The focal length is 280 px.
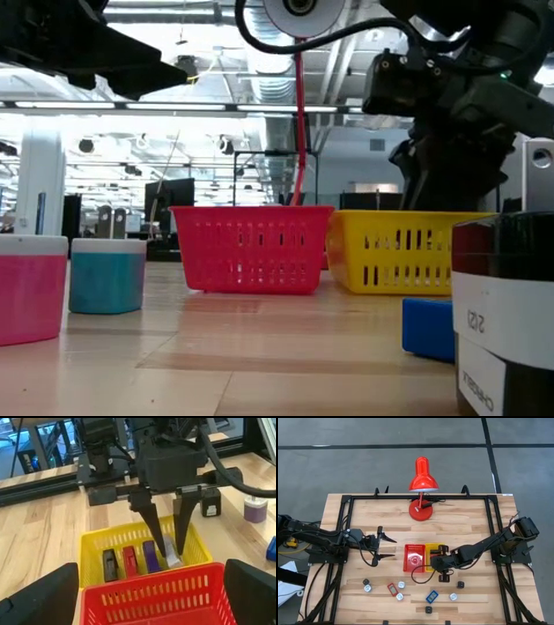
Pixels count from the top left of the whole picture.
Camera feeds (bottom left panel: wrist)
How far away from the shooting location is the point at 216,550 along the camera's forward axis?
406mm

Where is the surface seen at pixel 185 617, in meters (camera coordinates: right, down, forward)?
(0.053, 0.108, 0.313)

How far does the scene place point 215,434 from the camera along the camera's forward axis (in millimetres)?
796

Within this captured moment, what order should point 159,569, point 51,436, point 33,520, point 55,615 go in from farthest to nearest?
1. point 51,436
2. point 33,520
3. point 159,569
4. point 55,615

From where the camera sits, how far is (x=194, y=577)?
0.989 ft

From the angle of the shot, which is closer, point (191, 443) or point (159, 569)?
point (191, 443)

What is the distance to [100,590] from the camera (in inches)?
11.71

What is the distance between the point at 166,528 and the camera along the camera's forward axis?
15.66 inches

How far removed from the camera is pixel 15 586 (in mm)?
407

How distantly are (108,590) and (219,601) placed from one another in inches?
4.72

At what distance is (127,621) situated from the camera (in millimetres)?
319

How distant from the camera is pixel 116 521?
51.4 centimetres

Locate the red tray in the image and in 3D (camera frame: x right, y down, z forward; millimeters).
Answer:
[153,615], at (18, 107, 318)

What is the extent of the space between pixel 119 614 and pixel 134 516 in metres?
0.234

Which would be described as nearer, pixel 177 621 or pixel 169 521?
pixel 177 621

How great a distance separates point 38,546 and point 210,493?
309 millimetres

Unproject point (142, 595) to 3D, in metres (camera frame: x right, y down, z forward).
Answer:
(0.004, 0.081, 0.305)

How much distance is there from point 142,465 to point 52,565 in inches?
9.04
